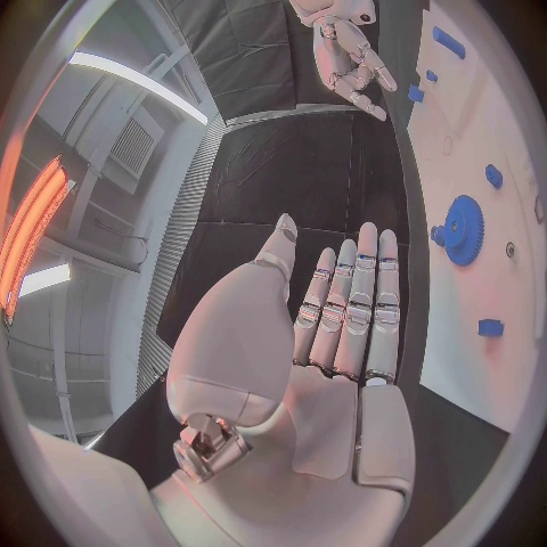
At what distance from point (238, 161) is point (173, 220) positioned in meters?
0.673

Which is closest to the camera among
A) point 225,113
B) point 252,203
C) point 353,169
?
point 353,169

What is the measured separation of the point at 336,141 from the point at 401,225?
1.738 feet

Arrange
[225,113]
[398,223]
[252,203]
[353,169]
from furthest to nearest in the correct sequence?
[225,113] > [252,203] > [353,169] > [398,223]

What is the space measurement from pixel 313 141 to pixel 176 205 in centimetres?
118.2

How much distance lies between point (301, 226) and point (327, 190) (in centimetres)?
19.9

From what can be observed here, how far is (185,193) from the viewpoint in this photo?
1.137 m

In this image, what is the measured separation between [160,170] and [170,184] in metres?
0.282

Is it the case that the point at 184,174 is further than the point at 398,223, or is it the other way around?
the point at 184,174

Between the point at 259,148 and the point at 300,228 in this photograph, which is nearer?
the point at 300,228

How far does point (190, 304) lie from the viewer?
2.693 feet

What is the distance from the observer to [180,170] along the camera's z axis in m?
1.235

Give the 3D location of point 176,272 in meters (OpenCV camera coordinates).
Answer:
(-0.690, -0.015, 0.931)

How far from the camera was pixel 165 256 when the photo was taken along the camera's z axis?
1.033 m

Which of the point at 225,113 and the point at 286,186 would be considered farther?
the point at 225,113

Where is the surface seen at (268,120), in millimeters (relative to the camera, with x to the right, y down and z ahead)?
(-65, -991, 994)

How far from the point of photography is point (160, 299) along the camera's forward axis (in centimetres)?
95.8

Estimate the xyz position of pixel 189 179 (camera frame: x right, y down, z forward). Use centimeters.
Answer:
(-78.3, -69.6, 116.4)

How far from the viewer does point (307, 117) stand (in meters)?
0.864

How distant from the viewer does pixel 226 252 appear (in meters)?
0.817

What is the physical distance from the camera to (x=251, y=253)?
0.760 metres

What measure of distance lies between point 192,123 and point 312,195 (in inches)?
70.19

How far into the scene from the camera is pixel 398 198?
54.6cm
